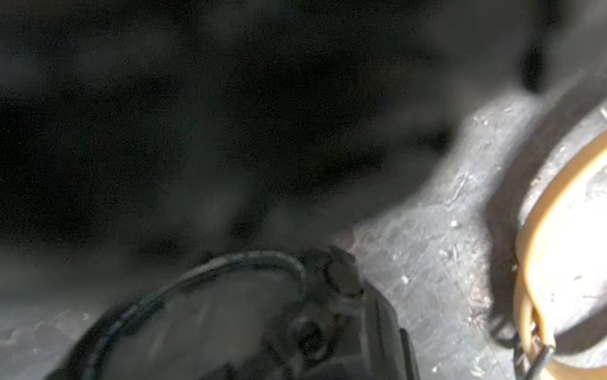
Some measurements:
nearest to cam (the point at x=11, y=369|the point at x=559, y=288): the point at x=559, y=288
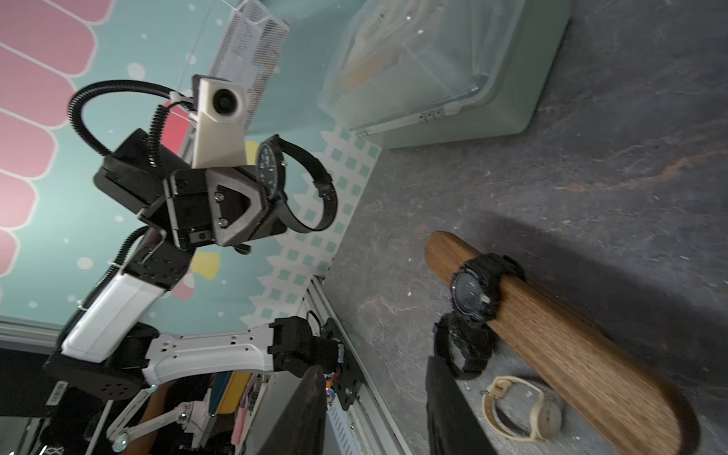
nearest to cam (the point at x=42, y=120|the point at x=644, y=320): the point at x=644, y=320
